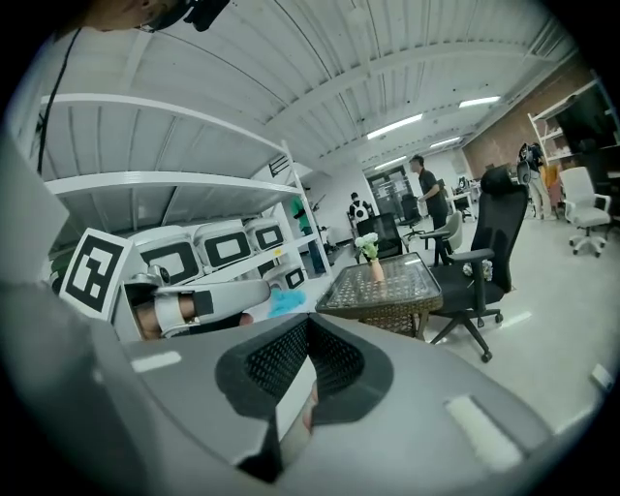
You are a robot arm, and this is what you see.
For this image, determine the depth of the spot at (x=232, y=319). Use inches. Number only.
5.0

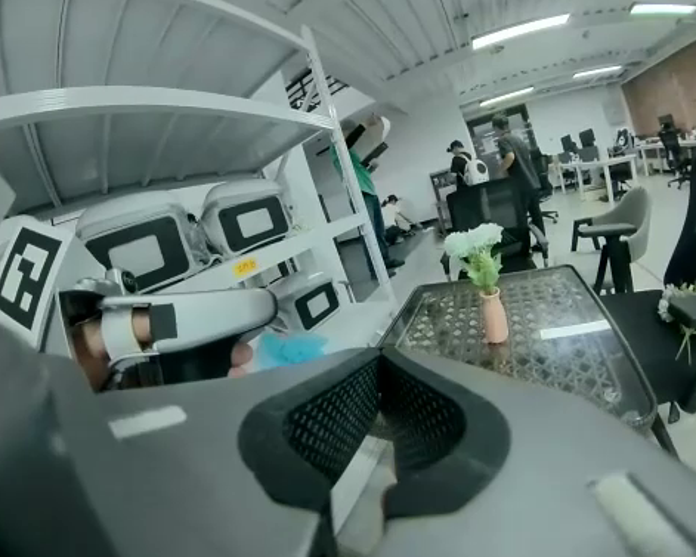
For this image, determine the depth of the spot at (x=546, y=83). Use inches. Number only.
93.8

